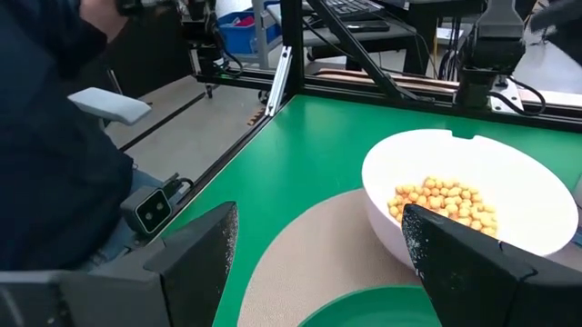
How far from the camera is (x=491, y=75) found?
50.6 centimetres

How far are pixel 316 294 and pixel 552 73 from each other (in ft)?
11.649

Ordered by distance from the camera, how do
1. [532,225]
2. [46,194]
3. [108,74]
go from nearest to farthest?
[532,225] → [46,194] → [108,74]

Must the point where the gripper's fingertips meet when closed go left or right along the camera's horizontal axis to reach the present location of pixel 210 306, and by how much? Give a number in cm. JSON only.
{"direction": "left", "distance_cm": 3.4}

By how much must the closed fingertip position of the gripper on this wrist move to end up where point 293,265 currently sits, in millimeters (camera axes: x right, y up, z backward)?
(-12, -92, -216)

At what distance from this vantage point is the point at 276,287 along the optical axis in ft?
1.002

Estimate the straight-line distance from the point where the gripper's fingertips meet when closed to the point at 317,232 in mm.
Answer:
259

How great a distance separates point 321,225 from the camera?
368mm

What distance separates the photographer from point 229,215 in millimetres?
95

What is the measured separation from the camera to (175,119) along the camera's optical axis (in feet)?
7.431

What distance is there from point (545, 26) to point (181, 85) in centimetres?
285.0

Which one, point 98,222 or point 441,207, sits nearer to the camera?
point 441,207

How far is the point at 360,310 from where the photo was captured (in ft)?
0.823

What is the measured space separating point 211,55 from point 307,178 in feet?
1.492

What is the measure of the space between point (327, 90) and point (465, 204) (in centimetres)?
41.0

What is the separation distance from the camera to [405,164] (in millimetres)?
363

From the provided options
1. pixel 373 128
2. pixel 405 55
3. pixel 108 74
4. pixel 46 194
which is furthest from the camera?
pixel 108 74

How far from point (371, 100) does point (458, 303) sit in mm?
585

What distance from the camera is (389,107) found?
1.994ft

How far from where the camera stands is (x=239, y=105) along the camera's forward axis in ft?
7.866

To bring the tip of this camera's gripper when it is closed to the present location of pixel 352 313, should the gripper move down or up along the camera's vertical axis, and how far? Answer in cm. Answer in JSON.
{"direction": "down", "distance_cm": 10.7}

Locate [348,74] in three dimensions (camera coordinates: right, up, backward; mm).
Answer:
(139, 236, -754)

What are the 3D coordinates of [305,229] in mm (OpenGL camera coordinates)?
(13, -78, -365)

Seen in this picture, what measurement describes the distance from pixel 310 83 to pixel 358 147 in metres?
0.275

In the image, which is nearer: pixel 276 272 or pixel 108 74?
pixel 276 272

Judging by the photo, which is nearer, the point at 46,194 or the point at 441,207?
the point at 441,207

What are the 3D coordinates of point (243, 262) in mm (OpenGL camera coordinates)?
(-58, -110, -333)
